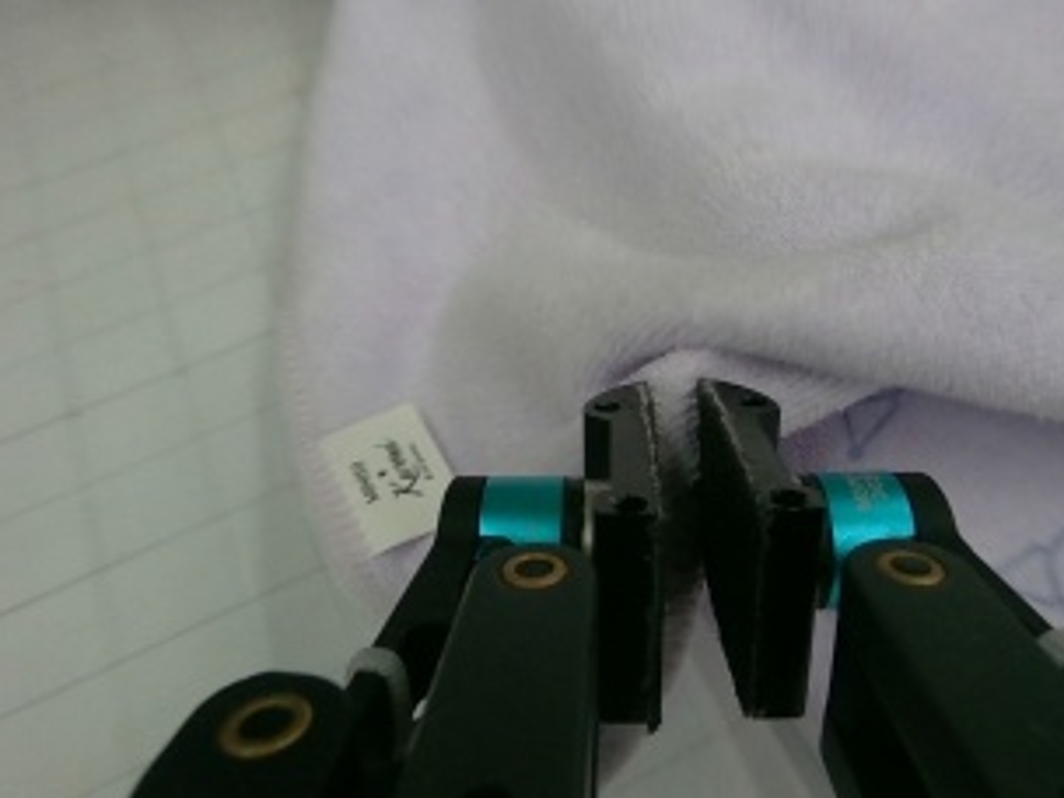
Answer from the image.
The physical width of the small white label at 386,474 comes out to 1.7 cm.
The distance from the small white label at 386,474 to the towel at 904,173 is 12.3 cm.
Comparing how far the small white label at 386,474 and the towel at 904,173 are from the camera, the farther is the towel.
